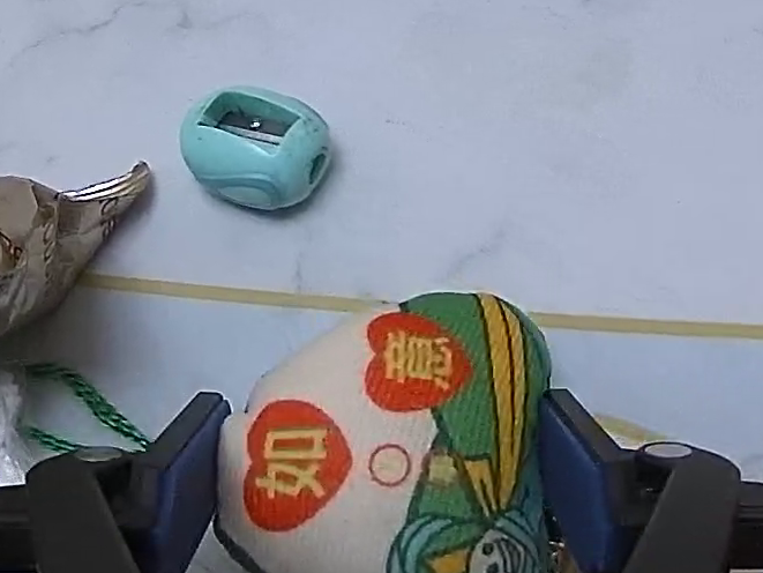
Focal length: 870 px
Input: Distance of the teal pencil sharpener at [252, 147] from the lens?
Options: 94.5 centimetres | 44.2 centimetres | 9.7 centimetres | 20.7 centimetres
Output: 20.7 centimetres
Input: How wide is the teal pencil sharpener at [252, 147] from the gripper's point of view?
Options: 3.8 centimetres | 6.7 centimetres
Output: 3.8 centimetres
